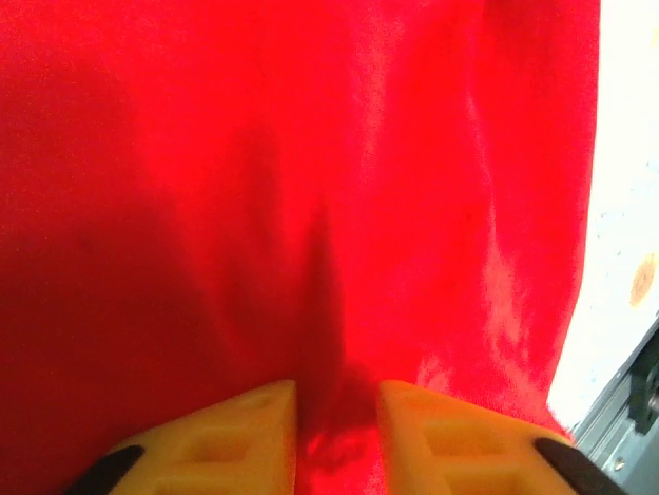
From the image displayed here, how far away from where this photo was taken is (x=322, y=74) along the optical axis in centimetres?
8.5

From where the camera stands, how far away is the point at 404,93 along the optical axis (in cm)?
10.1

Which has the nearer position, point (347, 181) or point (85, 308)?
point (85, 308)

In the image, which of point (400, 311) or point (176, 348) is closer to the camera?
point (176, 348)

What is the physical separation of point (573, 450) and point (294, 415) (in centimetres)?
5.3

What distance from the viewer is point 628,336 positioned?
247 mm

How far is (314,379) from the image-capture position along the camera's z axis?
9.3cm

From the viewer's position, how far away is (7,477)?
0.06 meters

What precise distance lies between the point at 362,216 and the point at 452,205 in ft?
0.10

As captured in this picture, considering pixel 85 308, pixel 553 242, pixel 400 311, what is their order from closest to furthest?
pixel 85 308 → pixel 400 311 → pixel 553 242

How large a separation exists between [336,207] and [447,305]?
0.05 m

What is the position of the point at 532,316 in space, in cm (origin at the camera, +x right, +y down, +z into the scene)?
(7.0, 2.4, 14.1)

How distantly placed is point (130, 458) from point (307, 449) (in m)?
0.04

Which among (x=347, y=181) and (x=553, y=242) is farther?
(x=553, y=242)

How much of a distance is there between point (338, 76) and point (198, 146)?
0.110 ft

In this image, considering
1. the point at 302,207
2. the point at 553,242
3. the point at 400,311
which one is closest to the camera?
the point at 302,207

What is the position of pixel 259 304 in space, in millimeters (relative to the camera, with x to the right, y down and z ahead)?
(-14, 12, 85)

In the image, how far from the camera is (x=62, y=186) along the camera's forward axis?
63mm

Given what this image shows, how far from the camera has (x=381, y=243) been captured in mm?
104

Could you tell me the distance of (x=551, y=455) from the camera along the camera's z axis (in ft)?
0.20

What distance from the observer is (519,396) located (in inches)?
5.41

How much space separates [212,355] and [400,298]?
0.05m

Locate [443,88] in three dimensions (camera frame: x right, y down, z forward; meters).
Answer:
(0.030, -0.042, 0.107)
